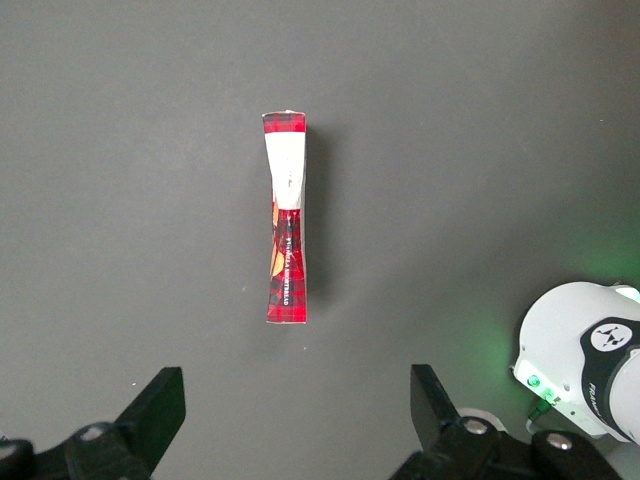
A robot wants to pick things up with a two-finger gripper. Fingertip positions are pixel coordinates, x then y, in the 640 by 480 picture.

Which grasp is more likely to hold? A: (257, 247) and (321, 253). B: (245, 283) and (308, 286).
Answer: A

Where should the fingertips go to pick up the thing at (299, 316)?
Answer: [[265, 219], [312, 219]]

